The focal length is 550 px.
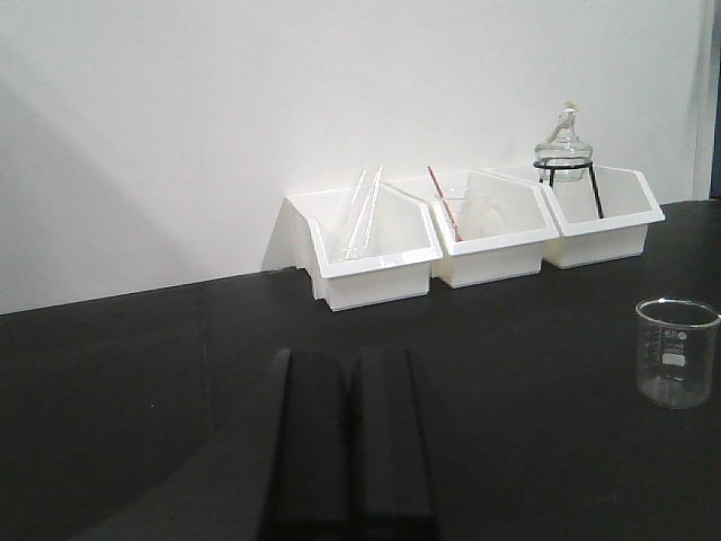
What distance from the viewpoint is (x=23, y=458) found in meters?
0.448

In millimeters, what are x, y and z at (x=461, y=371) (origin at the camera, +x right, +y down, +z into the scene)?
(105, 117, 518)

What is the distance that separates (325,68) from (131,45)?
26.2cm

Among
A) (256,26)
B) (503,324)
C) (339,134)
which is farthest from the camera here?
(339,134)

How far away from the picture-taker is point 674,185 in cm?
102.9

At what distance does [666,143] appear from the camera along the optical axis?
100.2 cm

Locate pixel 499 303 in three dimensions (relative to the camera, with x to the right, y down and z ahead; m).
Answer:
(0.179, 0.069, 0.657)

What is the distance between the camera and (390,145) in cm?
86.6

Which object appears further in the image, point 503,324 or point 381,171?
point 381,171

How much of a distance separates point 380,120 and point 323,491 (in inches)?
31.75

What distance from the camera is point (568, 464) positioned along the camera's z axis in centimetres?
38.6

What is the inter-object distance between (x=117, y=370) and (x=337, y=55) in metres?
0.516

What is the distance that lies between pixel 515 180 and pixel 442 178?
0.148 m

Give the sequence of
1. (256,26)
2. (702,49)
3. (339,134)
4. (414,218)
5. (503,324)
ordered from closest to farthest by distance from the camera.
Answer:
(503,324) < (414,218) < (256,26) < (339,134) < (702,49)

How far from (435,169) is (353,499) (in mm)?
849

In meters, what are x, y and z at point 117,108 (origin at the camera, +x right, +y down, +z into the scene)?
(-0.309, -0.183, 0.749)

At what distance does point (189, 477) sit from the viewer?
0.075 meters

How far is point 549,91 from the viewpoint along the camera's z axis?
91.5 centimetres

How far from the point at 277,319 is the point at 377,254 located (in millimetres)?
213

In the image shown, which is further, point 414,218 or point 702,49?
point 702,49

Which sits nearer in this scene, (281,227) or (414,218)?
(414,218)

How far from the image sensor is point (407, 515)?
7.0cm

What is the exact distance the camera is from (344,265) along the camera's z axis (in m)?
0.647
